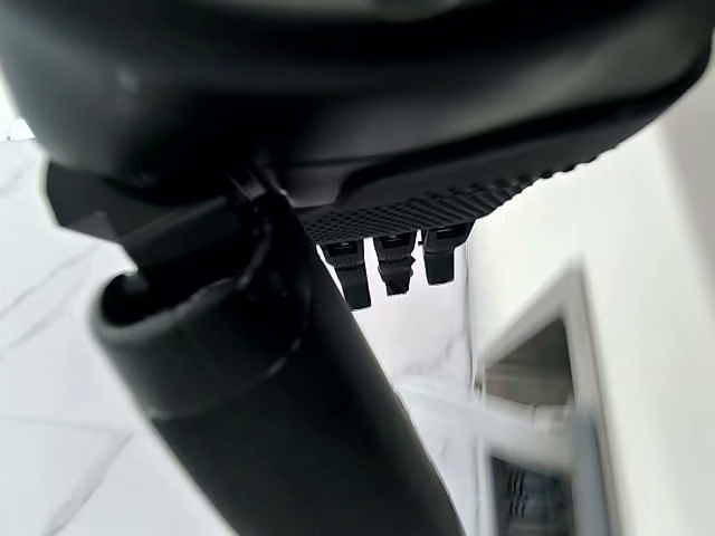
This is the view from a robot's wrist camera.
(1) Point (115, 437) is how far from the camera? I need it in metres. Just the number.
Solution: 0.514
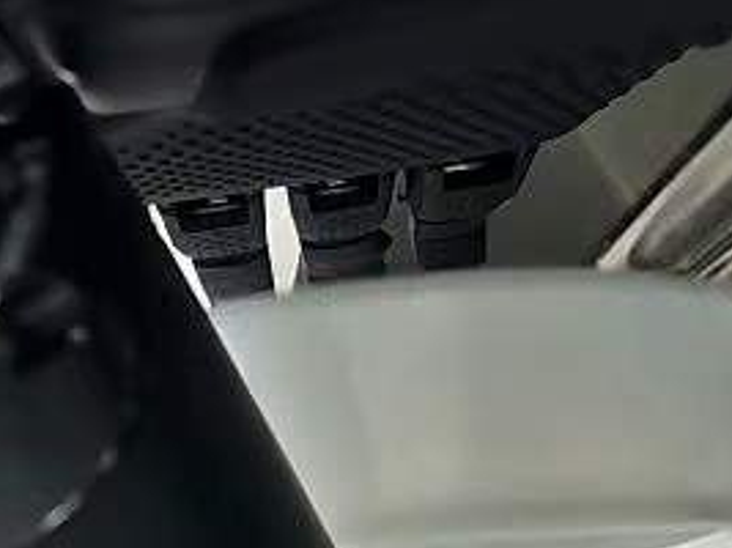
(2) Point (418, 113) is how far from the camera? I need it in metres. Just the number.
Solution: 0.082
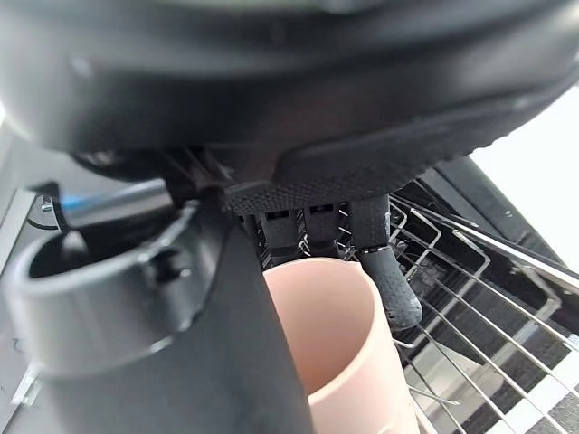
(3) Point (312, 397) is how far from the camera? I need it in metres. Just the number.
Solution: 0.081
